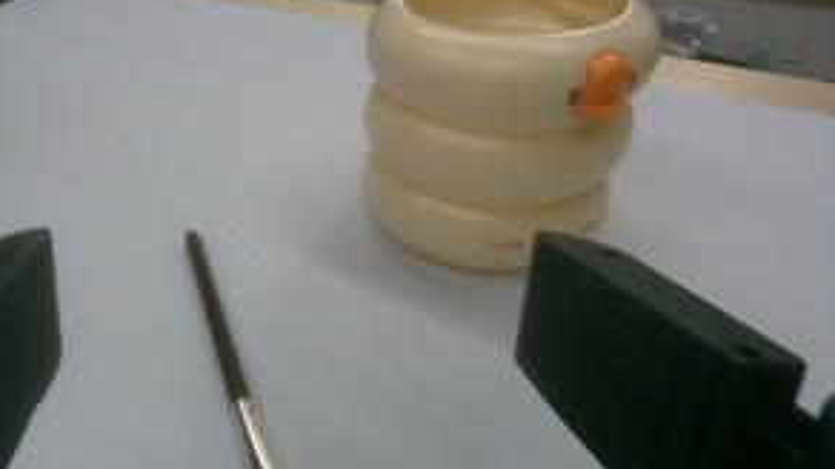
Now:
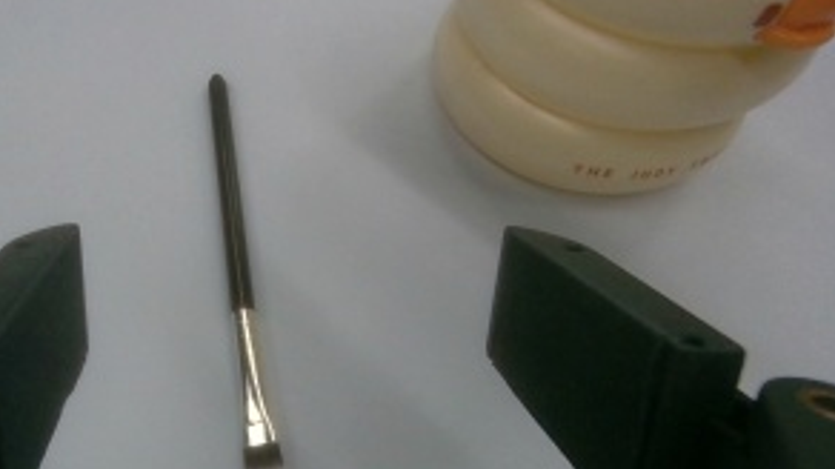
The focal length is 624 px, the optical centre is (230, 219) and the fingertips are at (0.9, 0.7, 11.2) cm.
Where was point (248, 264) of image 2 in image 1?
[239, 365]
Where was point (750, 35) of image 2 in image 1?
[570, 114]
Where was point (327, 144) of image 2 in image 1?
[293, 270]
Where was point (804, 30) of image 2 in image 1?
[602, 103]
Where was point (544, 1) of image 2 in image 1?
[434, 123]
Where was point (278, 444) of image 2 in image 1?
out of view
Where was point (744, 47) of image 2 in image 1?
[575, 126]
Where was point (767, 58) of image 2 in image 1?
[598, 135]
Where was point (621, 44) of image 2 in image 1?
[495, 140]
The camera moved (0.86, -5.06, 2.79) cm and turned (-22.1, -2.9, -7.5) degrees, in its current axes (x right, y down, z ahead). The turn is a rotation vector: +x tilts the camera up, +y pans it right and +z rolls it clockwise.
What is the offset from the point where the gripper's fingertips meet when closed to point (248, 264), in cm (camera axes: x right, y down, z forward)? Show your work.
Match in image 1: (239, 365)
Lens distortion: small
Corrected for the turn = (239, 365) rotated by (22.1, 2.9, 7.5) degrees = (267, 124)
Disparity in y = 124 - 264 = -140 px
Pixels from centre = 124 - 219 = -95 px
Depth = (focal length × move down - pixels from centre × move ahead) / disparity = (624 × (-5.06) - (-95) × 2.79) / (-140) = (-3157.44 - (-265.05)) / (-140) = -2892.39 / (-140) = 20.7 cm
Right of the camera = (x - centre x) × depth / focal length = (248 - 230) × 20.7 / 624 = 0.6 cm
Down from the camera = (y - centre y) × depth / focal length = (264 - 219) × 20.7 / 624 = 1.5 cm
From the fingertips = (right, down, depth) - fingertips = (0.6, 1.5, 20.7) - (0.9, 0.7, 11.2) = (-0.3, 0.8, 9.5) cm
Between the fingers? no
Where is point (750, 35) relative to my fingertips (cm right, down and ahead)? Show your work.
Match in image 1: (570, 114)
Lens distortion: small
Corrected for the turn = (570, 114) rotated by (22.1, 2.9, 7.5) degrees = (696, -113)
Disparity in y = -113 - 35 = -148 px
Pixels from centre = -113 - 219 = -332 px
Depth = (focal length × move down - pixels from centre × move ahead) / disparity = (624 × (-5.06) - (-332) × 2.79) / (-148) = (-3157.44 - (-926.28)) / (-148) = -2231.16 / (-148) = 15.1 cm
Right of the camera = (x - centre x) × depth / focal length = (750 - 230) × 15.1 / 624 = 12.6 cm
Down from the camera = (y - centre y) × depth / focal length = (35 - 219) × 15.1 / 624 = -4.5 cm
From the fingertips = (right, down, depth) - fingertips = (12.6, -4.5, 15.1) - (0.9, 0.7, 11.2) = (11.7, -5.2, 3.9) cm
Between the fingers? no
